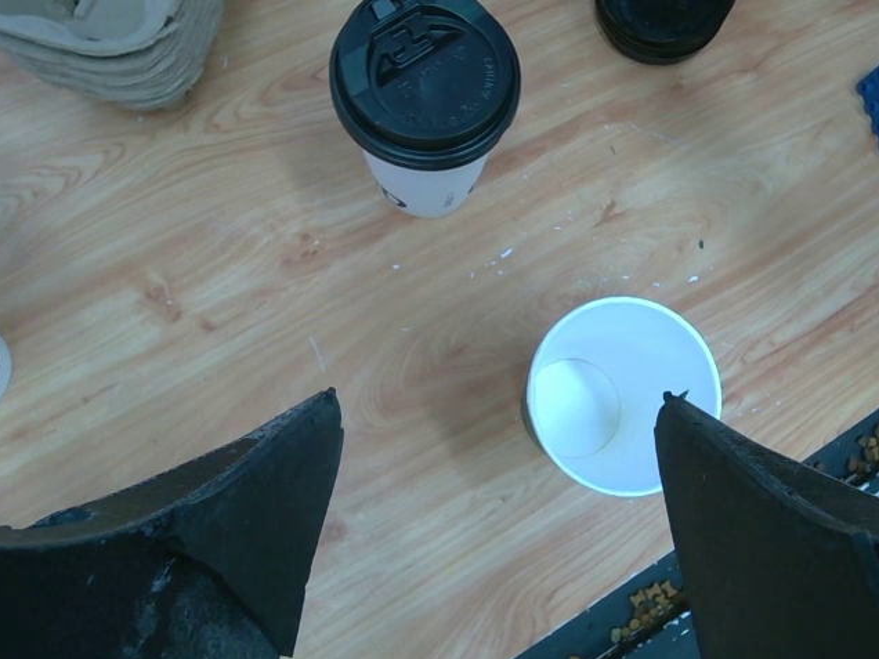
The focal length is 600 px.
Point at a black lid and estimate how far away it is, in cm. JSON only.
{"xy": [426, 75], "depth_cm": 27.2}
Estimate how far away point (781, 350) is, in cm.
39.6
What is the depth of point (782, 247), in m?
0.409
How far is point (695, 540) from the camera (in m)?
0.119
